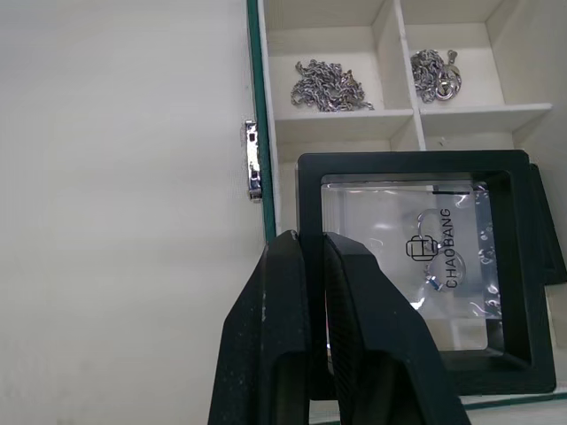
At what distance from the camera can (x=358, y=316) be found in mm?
63

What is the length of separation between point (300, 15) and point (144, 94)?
0.11 meters

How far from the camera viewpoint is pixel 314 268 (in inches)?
3.73

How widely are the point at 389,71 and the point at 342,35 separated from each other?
0.04 m

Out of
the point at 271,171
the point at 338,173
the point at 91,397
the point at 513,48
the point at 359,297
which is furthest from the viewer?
the point at 513,48

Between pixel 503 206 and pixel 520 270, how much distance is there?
0.02m

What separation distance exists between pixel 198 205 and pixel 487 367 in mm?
155

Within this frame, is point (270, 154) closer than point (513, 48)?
Yes

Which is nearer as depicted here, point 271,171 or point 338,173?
point 338,173

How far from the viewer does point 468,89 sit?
0.725 feet

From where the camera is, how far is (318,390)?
8.9 cm

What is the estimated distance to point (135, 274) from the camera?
18.9cm

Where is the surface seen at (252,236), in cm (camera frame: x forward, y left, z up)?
(19.6, 1.7, -1.4)

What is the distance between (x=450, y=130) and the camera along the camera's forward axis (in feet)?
0.67

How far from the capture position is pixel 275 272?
72mm

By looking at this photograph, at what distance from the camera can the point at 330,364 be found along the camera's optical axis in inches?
3.48

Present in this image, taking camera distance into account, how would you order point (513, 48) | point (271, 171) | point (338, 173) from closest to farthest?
point (338, 173) < point (271, 171) < point (513, 48)

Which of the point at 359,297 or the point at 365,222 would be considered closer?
the point at 359,297

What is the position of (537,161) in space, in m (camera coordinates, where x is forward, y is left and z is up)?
(0.201, -0.150, 0.030)

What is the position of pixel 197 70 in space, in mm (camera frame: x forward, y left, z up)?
(215, 54, 89)

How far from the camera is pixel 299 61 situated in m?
0.22

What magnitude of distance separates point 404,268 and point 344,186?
0.103 feet

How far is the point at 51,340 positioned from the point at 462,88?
0.926 feet
